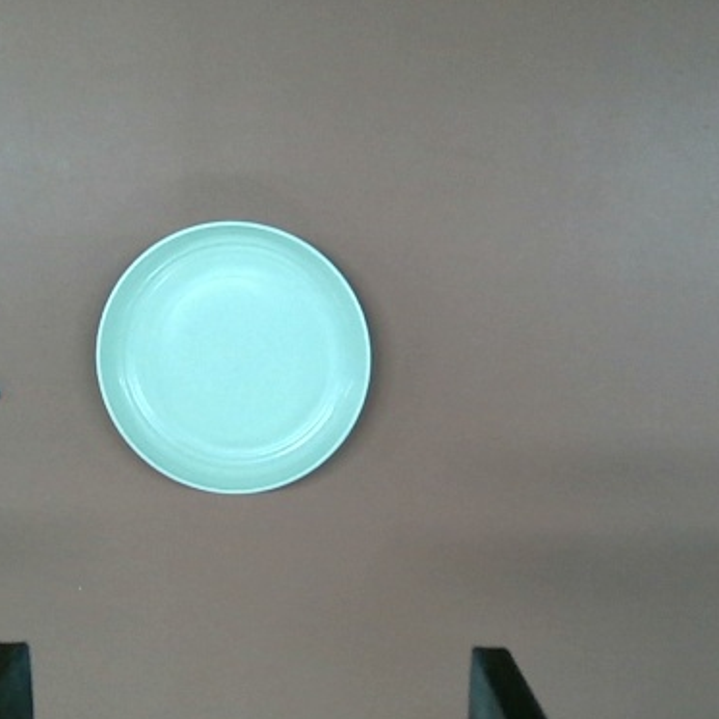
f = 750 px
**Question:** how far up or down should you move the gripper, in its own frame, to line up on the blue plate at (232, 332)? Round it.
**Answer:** 2 inches up

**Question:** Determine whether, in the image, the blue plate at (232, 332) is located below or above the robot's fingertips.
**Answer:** above

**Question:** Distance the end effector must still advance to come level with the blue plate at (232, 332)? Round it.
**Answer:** 16 inches

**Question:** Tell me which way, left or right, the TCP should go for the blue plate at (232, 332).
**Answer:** left

